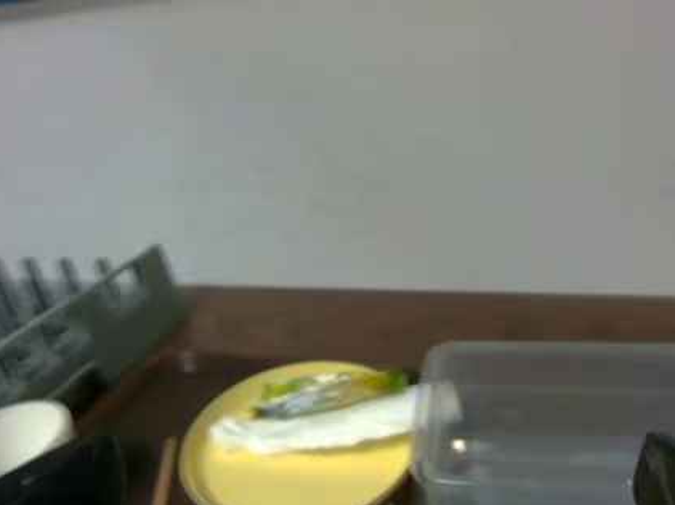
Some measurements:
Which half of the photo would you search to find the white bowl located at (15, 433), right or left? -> Left.
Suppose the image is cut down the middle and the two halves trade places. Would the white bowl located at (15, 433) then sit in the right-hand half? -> Yes.
